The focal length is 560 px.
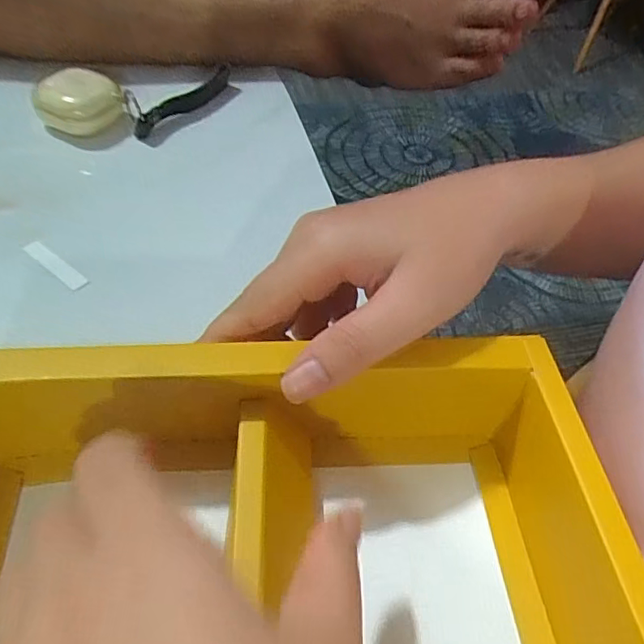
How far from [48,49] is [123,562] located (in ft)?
1.455

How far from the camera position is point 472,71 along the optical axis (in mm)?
383

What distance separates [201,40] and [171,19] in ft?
0.084

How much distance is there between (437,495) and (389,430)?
35 mm

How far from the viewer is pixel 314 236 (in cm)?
21.3

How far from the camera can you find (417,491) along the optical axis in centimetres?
24.6

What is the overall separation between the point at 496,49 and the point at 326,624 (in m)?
0.346

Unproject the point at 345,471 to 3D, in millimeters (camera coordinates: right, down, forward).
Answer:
(10, 66, 249)

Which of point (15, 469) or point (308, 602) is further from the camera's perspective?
point (15, 469)

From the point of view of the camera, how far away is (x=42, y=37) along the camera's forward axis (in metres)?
0.432

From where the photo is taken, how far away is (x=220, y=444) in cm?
25.0

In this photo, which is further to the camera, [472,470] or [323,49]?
[323,49]

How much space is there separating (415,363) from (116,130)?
290 mm

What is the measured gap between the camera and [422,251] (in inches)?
8.02

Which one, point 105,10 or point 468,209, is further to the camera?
point 105,10

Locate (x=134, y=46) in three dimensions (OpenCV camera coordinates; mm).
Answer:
(-151, -222, 452)

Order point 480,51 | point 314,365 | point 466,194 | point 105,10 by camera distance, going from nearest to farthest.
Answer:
point 314,365
point 466,194
point 480,51
point 105,10

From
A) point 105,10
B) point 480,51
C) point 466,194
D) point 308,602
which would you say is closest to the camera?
point 308,602

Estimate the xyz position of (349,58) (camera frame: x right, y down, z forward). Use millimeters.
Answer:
(23, -212, 452)

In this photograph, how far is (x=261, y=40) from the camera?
439 millimetres

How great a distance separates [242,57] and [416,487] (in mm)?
380

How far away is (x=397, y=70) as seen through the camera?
0.434m

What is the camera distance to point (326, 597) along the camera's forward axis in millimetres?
152
